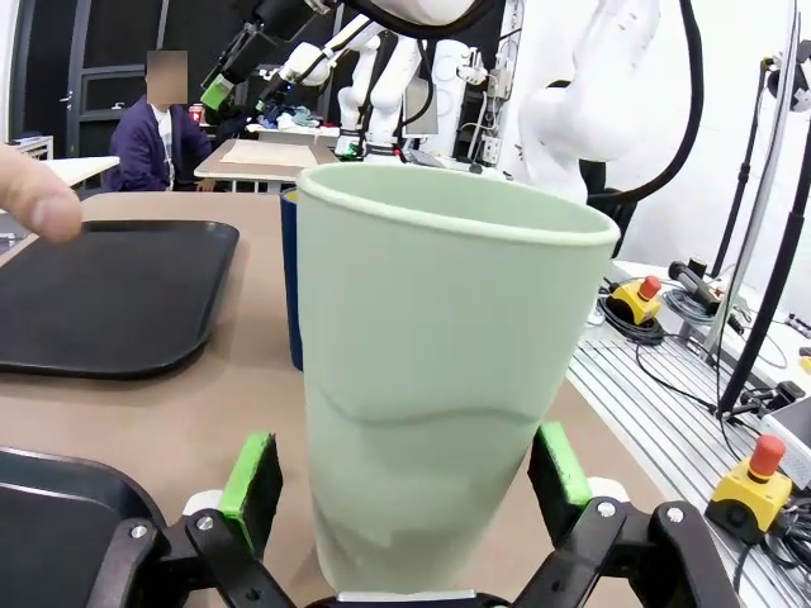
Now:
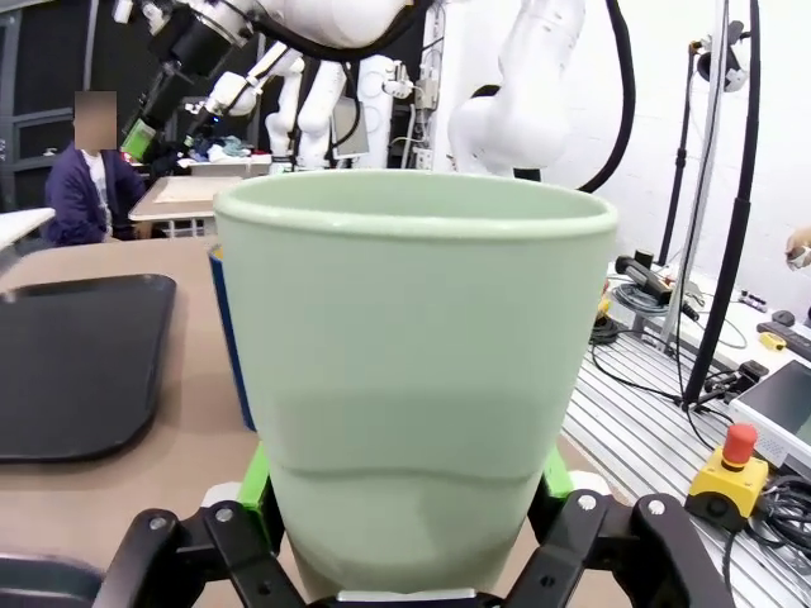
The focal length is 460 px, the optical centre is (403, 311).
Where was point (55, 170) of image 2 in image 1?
[123, 122]
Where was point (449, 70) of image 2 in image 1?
[524, 62]
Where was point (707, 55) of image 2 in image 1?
[777, 72]
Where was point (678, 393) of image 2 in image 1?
[714, 402]
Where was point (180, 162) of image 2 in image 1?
[248, 127]
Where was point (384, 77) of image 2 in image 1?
[459, 62]
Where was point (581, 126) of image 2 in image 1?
[649, 131]
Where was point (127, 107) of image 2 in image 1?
[198, 67]
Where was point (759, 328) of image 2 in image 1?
[801, 352]
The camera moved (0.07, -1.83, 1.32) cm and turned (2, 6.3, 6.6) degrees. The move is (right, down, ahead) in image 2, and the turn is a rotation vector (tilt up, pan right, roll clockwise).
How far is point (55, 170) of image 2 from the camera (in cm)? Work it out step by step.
Match in image 1: (123, 122)
Lens distortion: too large to triangulate
Depth by eye ~ 147.5 cm
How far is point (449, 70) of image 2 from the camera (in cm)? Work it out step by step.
Match in image 1: (524, 62)
Lens distortion: too large to triangulate
Depth by eye ~ 400.8 cm
